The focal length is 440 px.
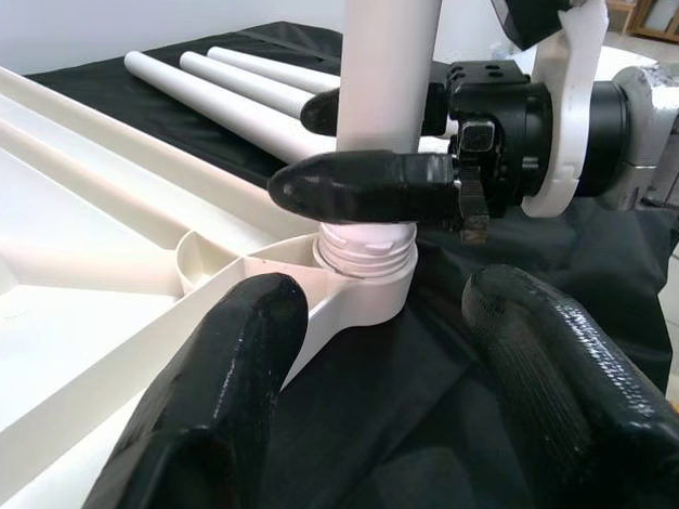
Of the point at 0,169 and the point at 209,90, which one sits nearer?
the point at 0,169

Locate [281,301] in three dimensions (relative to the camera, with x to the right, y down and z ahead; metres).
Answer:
(-0.011, 0.009, 0.086)

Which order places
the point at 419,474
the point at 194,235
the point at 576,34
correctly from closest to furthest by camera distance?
the point at 576,34, the point at 419,474, the point at 194,235

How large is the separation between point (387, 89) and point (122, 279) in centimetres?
15.0

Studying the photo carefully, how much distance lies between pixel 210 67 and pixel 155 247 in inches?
10.18

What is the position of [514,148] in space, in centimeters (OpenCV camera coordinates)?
(6.1, -3.7, 15.2)

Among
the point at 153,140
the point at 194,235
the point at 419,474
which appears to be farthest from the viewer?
the point at 153,140

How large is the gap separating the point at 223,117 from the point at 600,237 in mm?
290

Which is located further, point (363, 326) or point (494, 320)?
point (363, 326)

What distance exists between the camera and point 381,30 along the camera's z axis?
0.140 metres

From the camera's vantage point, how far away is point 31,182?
0.925ft

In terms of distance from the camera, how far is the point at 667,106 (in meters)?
0.144

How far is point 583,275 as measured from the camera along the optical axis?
0.262 m

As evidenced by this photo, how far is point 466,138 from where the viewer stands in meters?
0.154

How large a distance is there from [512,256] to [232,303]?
231 millimetres

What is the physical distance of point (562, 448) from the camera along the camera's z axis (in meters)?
0.062

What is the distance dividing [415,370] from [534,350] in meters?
0.141

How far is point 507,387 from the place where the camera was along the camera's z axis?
79 mm

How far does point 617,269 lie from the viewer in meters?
0.267

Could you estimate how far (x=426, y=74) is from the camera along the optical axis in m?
0.153

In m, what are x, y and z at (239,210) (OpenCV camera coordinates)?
(-0.056, -0.025, 0.248)

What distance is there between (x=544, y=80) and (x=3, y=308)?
24.4 centimetres

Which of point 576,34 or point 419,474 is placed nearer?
point 576,34
